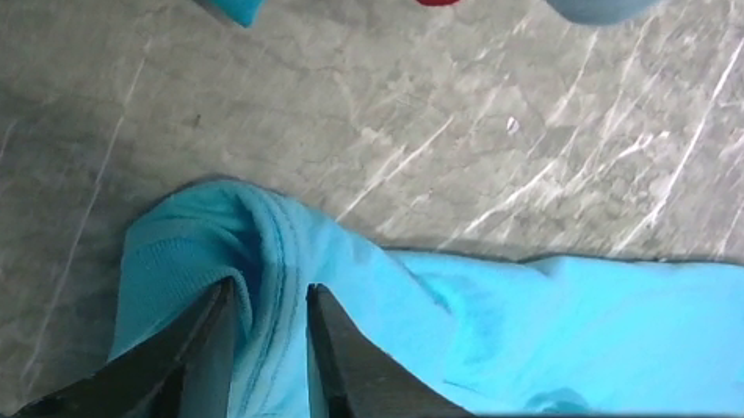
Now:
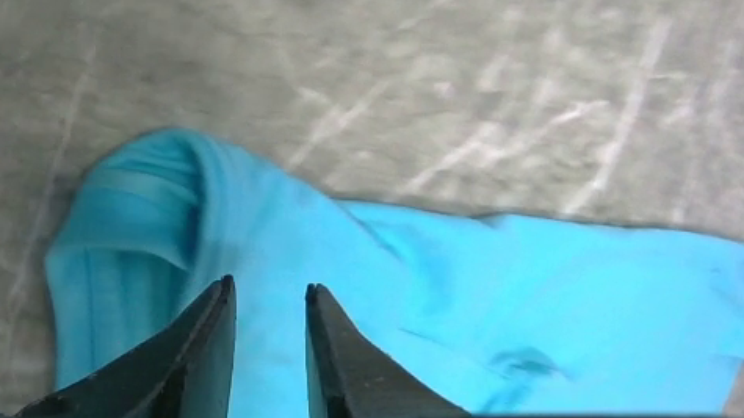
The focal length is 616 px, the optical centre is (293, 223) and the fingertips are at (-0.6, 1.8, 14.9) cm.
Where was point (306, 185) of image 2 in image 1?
[360, 236]
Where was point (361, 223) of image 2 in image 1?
[414, 276]
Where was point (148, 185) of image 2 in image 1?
[187, 242]
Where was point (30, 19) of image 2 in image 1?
[59, 55]
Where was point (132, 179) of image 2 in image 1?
[170, 235]
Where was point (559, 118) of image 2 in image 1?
[623, 151]
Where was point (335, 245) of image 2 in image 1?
[389, 302]
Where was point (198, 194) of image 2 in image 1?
[246, 252]
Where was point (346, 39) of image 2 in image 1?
[415, 72]
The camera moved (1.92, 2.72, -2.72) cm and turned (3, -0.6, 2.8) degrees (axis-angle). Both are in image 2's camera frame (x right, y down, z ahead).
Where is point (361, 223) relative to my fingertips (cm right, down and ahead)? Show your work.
Same point in image 1: (414, 276)
Lens distortion: small
Corrected for the turn = (414, 276) rotated by (-3, 0.6, -2.8) degrees = (425, 303)
Disparity in y = 303 - 223 = 80 px
Pixels from centre = 303 - 223 = 80 px
Depth = (focal length · move down - pixels from centre · move ahead) / disparity = (616 · 2.72 - 80 · (-2.72)) / 80 = (1675.52 - (-217.6)) / 80 = 1893.12 / 80 = 23.7 cm
Right of the camera = (x - centre x) · depth / focal length = (361 - 293) · 23.7 / 616 = 2.6 cm
Down from the camera = (y - centre y) · depth / focal length = (223 - 223) · 23.7 / 616 = 0.0 cm
From the fingertips = (right, down, depth) - fingertips = (2.6, 0.0, 23.7) - (-0.6, 1.8, 14.9) = (3.2, -1.8, 8.8) cm
Between the fingers? no
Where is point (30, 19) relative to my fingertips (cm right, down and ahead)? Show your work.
Same point in image 1: (59, 55)
Lens distortion: small
Corrected for the turn = (59, 55) rotated by (-3, 0.6, -2.8) degrees = (62, 101)
Disparity in y = 101 - 19 = 82 px
Pixels from centre = 101 - 223 = -122 px
Depth = (focal length · move down - pixels from centre · move ahead) / disparity = (616 · 2.72 - (-122) · (-2.72)) / 82 = (1675.52 - 331.84) / 82 = 1343.68 / 82 = 16.4 cm
Right of the camera = (x - centre x) · depth / focal length = (30 - 293) · 16.4 / 616 = -7.0 cm
Down from the camera = (y - centre y) · depth / focal length = (19 - 223) · 16.4 / 616 = -5.4 cm
From the fingertips = (right, down, depth) - fingertips = (-7.0, -5.4, 16.4) - (-0.6, 1.8, 14.9) = (-6.4, -7.2, 1.5) cm
Between the fingers? no
